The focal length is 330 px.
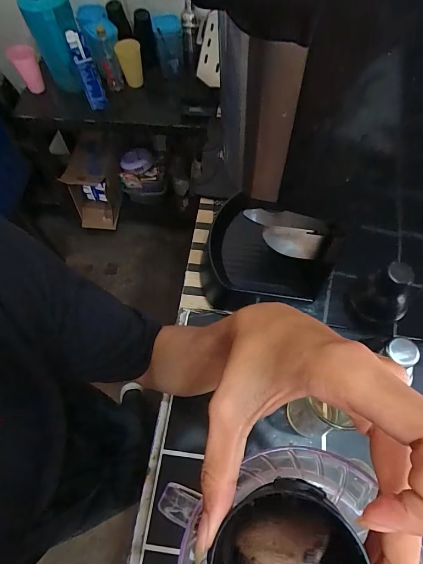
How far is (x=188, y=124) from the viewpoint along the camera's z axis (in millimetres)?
1176

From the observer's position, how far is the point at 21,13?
1.079m

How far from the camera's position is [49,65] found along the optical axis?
1164 millimetres

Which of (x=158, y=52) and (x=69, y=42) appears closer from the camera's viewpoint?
(x=69, y=42)

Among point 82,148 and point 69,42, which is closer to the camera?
point 69,42

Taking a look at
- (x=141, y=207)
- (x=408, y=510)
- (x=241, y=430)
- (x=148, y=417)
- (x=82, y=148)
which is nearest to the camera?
(x=408, y=510)

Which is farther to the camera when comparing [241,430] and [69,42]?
[69,42]

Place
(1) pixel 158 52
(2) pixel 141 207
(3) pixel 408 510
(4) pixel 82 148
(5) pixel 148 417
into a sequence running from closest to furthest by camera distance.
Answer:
(3) pixel 408 510, (5) pixel 148 417, (1) pixel 158 52, (4) pixel 82 148, (2) pixel 141 207

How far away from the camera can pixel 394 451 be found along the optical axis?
0.117 metres

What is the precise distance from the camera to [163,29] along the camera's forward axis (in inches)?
44.66

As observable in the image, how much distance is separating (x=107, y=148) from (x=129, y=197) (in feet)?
0.682

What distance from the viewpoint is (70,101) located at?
1.241 meters

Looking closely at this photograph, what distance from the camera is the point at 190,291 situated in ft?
1.641

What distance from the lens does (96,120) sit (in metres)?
1.213

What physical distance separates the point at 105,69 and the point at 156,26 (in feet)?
0.686

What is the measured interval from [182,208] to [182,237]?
13.6 centimetres

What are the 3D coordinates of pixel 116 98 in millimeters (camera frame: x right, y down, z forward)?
(-334, -633, 1265)

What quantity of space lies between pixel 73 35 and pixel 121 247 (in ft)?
2.687

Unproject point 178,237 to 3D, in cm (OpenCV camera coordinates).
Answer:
(-15.2, -19.3, 160.3)

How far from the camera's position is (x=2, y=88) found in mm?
1168

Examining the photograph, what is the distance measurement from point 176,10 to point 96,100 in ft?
1.207

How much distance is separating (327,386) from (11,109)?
55.67 inches

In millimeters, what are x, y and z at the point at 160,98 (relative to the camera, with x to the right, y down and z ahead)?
(-179, -638, 1268)
